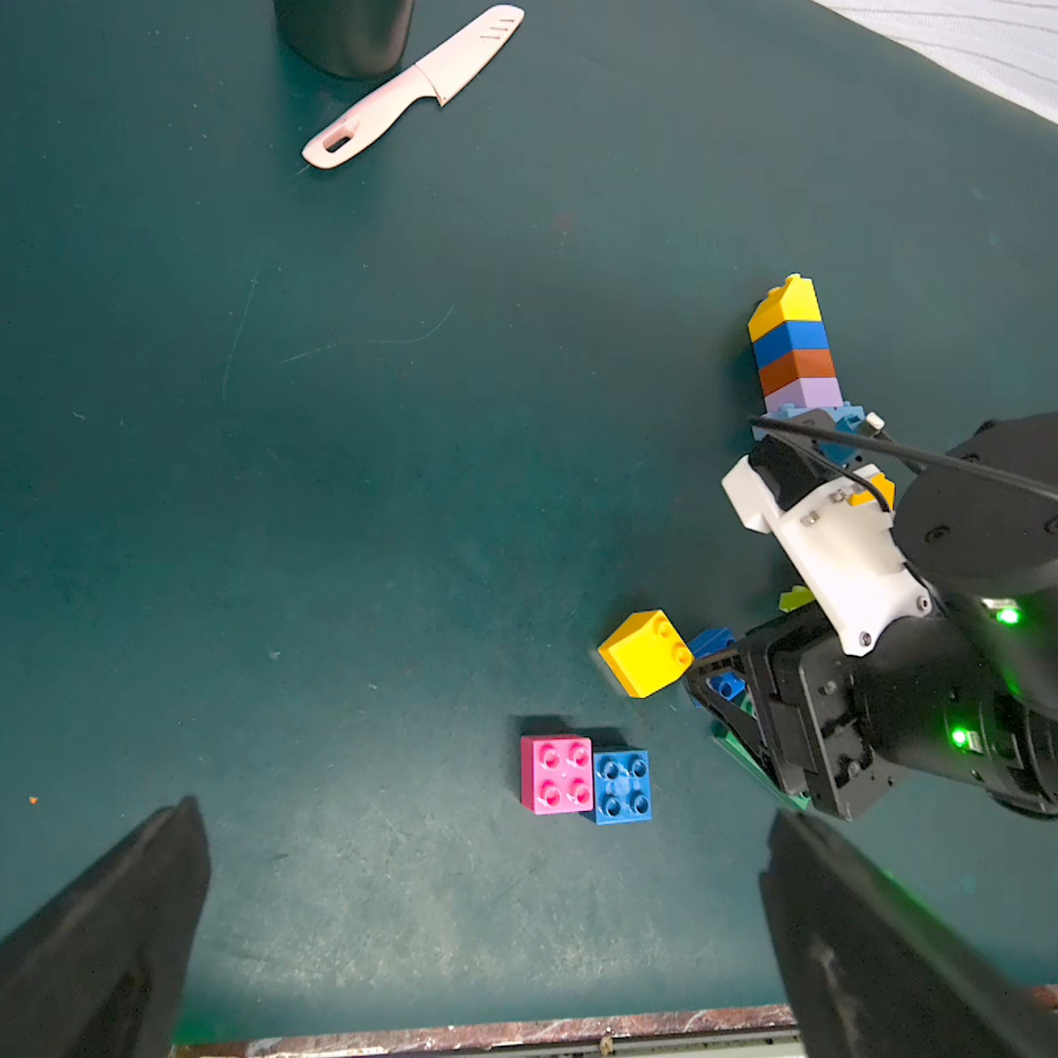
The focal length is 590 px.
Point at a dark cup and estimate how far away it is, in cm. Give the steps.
Location: (346, 34)
Edge pixels: (284, 39), (406, 39)
Apparent size = 406 − 284 = 122 px
Physical size ≈ 7.0 cm
Distance from the camera = focal length × physical size / apparent size = 590 × 7.0 / 122 = 33.9 cm
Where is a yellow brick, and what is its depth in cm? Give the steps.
Location: (646, 655)
Edge pixels: (614, 674), (675, 632)
Apparent size = √((675 − 614)² + (674 − 632)²) = 74 px
Physical size ≈ 3.8 cm
Distance from the camera = focal length × physical size / apparent size = 590 × 3.8 / 74 = 30.3 cm
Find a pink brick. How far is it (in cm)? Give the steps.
Location: (558, 784)
Edge pixels: (522, 775), (591, 774)
Apparent size = √((591 − 522)² + (775 − 774)²) = 69 px
Physical size ≈ 3.6 cm
Distance from the camera = focal length × physical size / apparent size = 590 × 3.6 / 69 = 30.8 cm
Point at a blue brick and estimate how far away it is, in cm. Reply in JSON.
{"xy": [622, 765], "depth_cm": 30.9}
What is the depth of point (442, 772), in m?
0.292
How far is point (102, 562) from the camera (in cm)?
26.8
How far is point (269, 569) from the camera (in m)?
0.288
